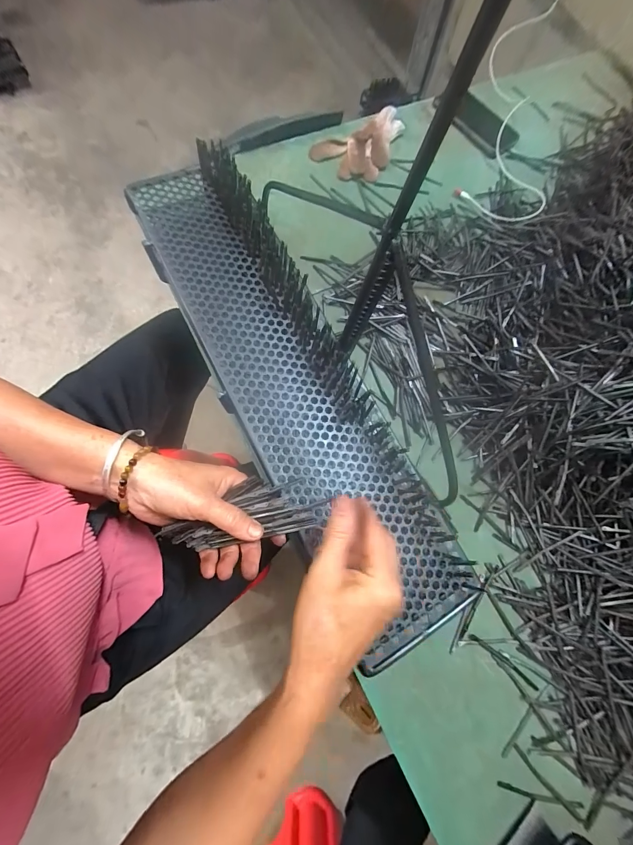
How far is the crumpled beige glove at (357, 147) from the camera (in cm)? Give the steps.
Edge pixels: (308, 157), (396, 112)
True size ≈ 16.9 cm
Apparent size = sqrt((396 - 308)^2 + (157 - 112)^2) = 99 px
Focal length ≈ 320 px
Depth = focal length * true size / apparent size = 320 * 16.9 / 99 = 54.6 cm
